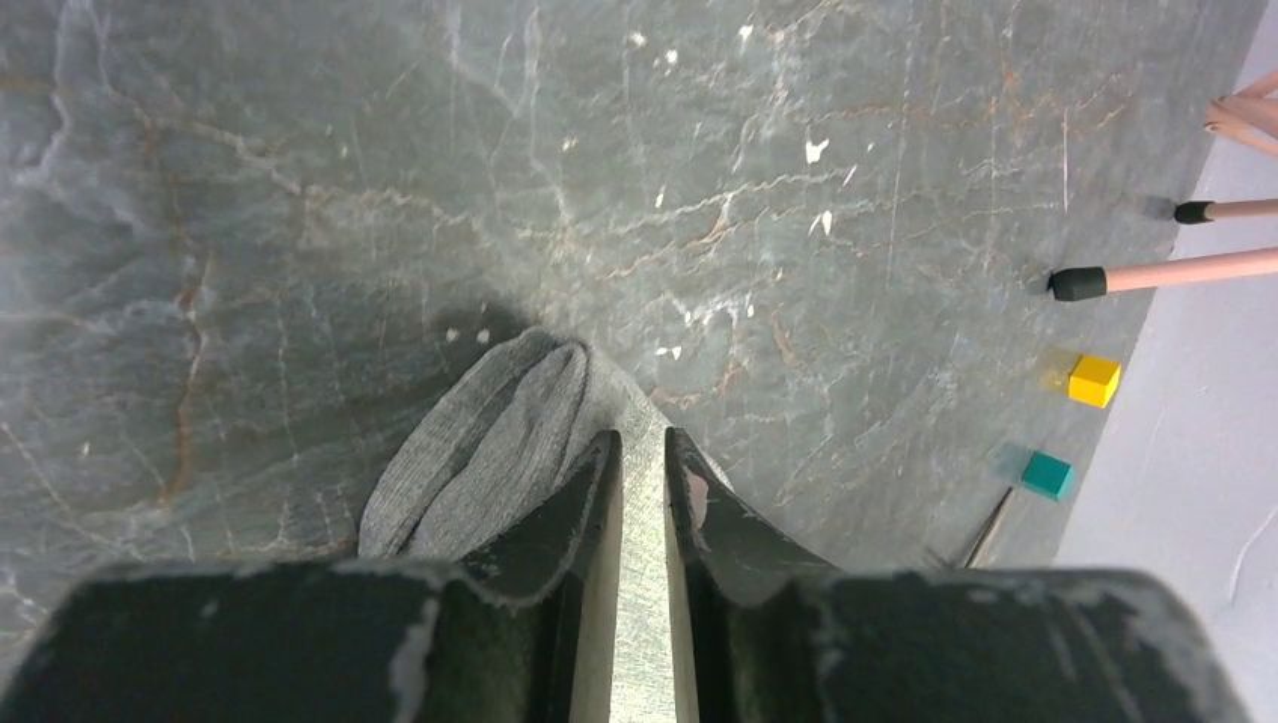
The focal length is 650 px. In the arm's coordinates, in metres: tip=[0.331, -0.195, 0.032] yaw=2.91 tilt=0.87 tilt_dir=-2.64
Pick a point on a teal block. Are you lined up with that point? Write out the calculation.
Teal block: at (1049, 473)
Going straight down, the gripper lands at: (583, 415)
Error right in the image ≈ 0.411 m
Error up in the image ≈ -0.169 m
Image right, in the arm's axes = (cos(yaw), sin(yaw)) = (cos(2.91), sin(2.91)) = (-0.973, 0.230)
Image up, in the arm's axes = (-sin(yaw), cos(yaw)) = (-0.230, -0.973)
Move = error right · image right + error up · image up = 0.411 · (-0.973, 0.230) + (-0.169) · (-0.230, -0.973) = (-0.361, 0.259) m
Target = tip + move = (0.331, -0.195) + (-0.361, 0.259) = (-0.030, 0.064) m
Distance to move = √((-0.361)² + 0.259²) = 0.444 m
Lined up (within 0.02 m)? 0.444 ≥ 0.02, so no
